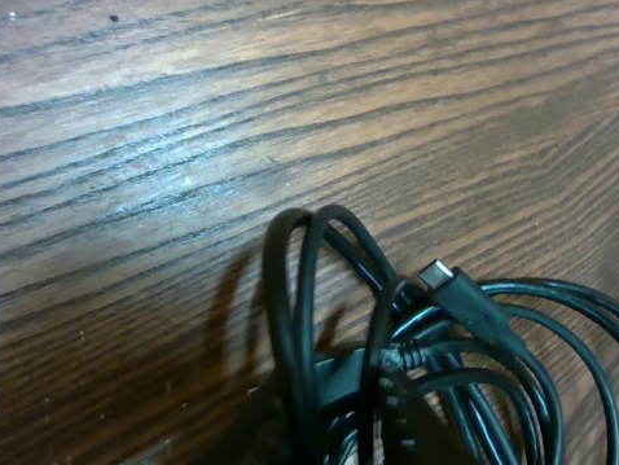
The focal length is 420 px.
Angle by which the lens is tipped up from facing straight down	20°
